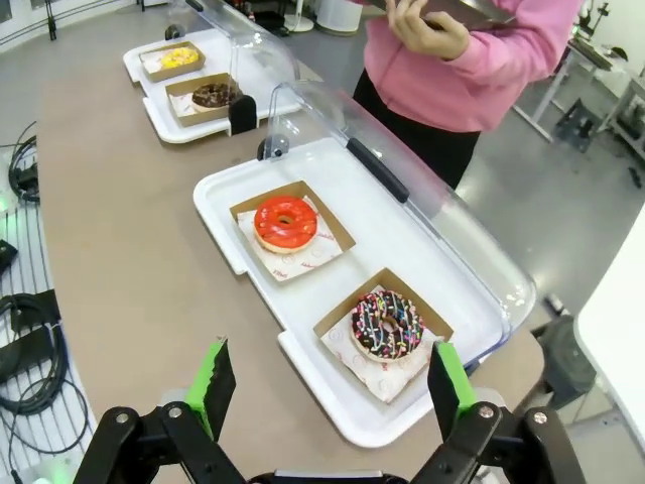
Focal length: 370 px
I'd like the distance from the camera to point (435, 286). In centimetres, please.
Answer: 52.7 cm
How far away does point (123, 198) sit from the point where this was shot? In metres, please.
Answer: 0.533 m
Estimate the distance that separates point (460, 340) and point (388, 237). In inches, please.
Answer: 7.6 in
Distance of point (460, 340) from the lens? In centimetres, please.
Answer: 48.1 cm
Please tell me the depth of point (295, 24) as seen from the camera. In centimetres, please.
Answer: 287.8 cm
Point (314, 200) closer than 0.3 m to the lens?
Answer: No
